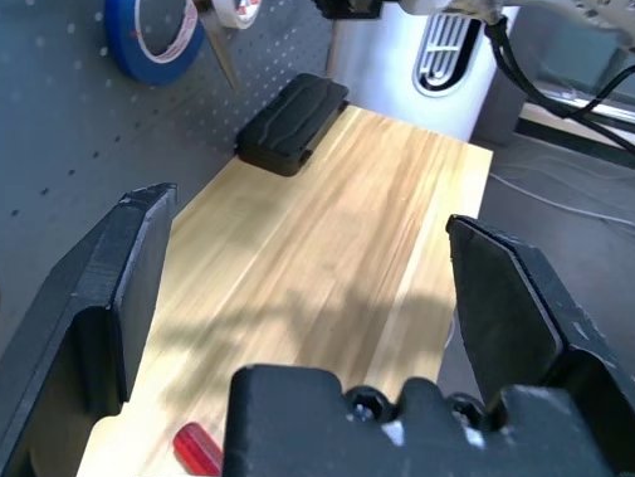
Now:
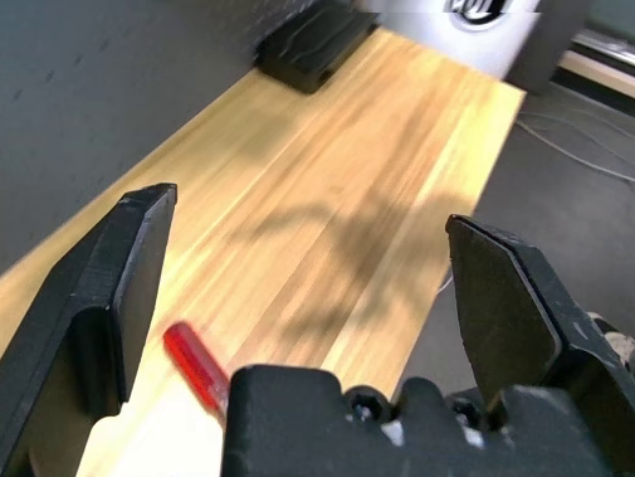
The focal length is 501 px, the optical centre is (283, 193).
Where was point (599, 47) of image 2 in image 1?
[552, 96]
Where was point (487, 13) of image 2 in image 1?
[450, 76]
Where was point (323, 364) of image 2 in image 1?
hidden
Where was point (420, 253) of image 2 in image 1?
[420, 321]
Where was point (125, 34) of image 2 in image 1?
[114, 141]
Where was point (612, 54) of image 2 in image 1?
[566, 102]
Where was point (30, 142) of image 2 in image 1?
[29, 256]
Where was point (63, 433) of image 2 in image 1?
on the gripper
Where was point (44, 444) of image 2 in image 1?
on the gripper
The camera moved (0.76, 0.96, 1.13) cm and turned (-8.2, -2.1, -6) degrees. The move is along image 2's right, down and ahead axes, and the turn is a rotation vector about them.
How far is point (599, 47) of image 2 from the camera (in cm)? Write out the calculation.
Same point in image 1: (552, 96)
Lens distortion: small
Without the rotation = (552, 96) rotated by (8.2, 2.1, 6) degrees = (599, 48)
Shift in y = 48 - 47 = 1 px, too small to triangulate
Estimated depth ≈ 178.8 cm
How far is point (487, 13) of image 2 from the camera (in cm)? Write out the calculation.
Same point in image 1: (450, 76)
Lens distortion: small
Without the rotation = (450, 76) rotated by (8.2, 2.1, 6) degrees = (494, 16)
Shift in x = 494 - 487 = 7 px, too small to triangulate
Estimated depth ≈ 94.7 cm
